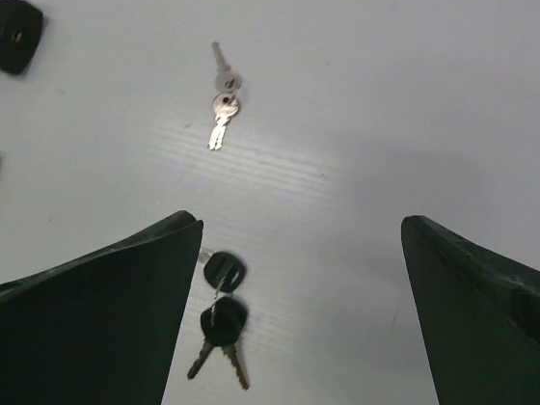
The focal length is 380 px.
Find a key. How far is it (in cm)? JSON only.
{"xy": [226, 106], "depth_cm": 28.9}
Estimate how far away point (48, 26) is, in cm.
30.5
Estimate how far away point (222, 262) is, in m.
0.270
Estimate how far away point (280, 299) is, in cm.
27.0
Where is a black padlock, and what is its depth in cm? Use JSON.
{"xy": [20, 18], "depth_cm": 28.4}
